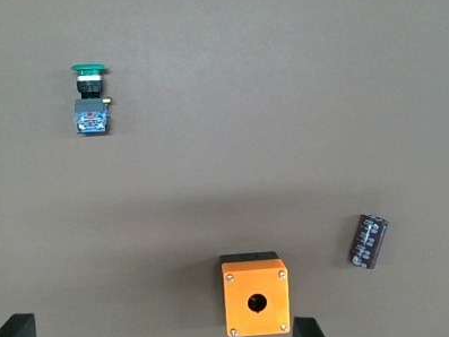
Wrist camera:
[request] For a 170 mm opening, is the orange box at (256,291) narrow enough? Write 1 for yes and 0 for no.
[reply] 1
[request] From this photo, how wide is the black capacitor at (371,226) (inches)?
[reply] Somewhere near 1.2 in.
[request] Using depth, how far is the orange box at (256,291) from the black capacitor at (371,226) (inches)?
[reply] Somewhere around 6.5 in.
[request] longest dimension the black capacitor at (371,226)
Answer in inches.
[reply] My estimate is 2.5 in.
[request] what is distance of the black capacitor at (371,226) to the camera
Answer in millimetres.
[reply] I'd estimate 531 mm.
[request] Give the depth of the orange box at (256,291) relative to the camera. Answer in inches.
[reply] I'd say 19.4 in.
